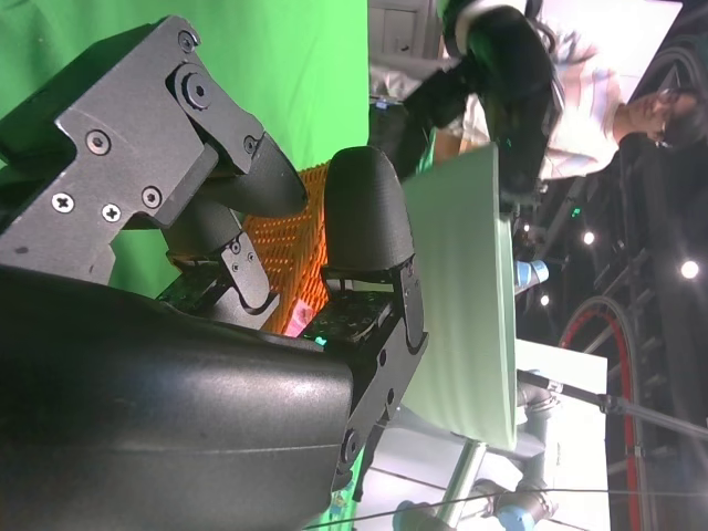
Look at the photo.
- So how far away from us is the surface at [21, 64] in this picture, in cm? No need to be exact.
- 17 centimeters
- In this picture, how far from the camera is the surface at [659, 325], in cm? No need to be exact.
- 359 centimeters
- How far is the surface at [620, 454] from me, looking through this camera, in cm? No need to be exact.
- 362 centimeters
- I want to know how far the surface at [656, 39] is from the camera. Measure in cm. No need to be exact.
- 211 centimeters
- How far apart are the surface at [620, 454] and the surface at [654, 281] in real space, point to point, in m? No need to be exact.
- 1.53 meters
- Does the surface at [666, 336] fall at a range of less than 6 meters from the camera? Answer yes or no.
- Yes
